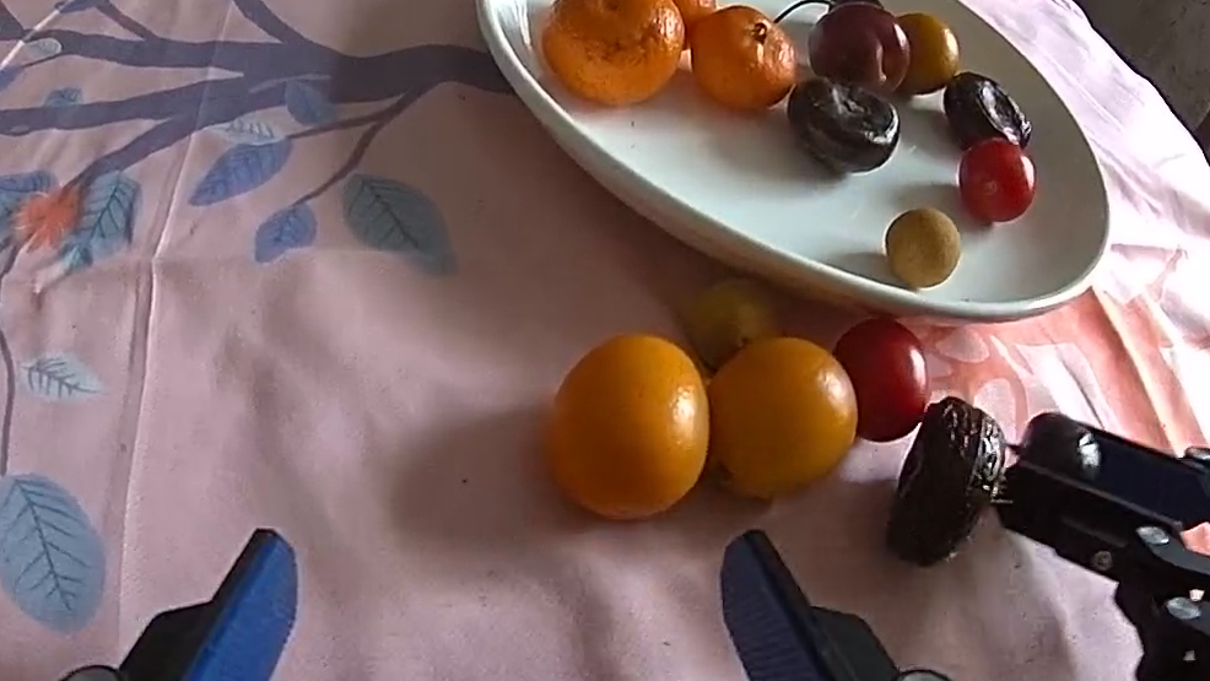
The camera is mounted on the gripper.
Prompt: Is the small orange fruit at pixel column 631, row 414 narrow enough for the fingers, given they open to 0.02 metres? Return JSON.
Response: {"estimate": false}

Prompt: Picture the camera frozen in place: which way must the pink floral cloth at pixel column 140, row 237 move to reach the horizontal centre of the image? Return JSON.
Response: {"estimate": "right"}

Prompt: On the screen, which way vertically is the brown wrinkled chestnut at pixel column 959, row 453 from the red tomato at pixel column 999, row 182? Up or down? Return JSON.
Response: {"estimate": "down"}

Prompt: The small orange fruit at pixel column 631, row 414 stays put while the red tomato at pixel column 999, row 182 is moved to it. Is that move closer to the camera or farther from the camera? Return JSON.
Response: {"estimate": "closer"}

Prompt: Find the small orange fruit at pixel column 631, row 414 in the image. Is the pink floral cloth at pixel column 140, row 237 to the right or left of it? Return JSON.
Response: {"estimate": "left"}

Prompt: Which way, left or right, should the red tomato at pixel column 999, row 182 be dragged across the image to reach the pink floral cloth at pixel column 140, row 237? Return JSON.
Response: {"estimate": "left"}

Prompt: Getting the small orange fruit at pixel column 631, row 414 to the brown wrinkled chestnut means moving it which way on screen, right or left? Return JSON.
Response: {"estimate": "right"}

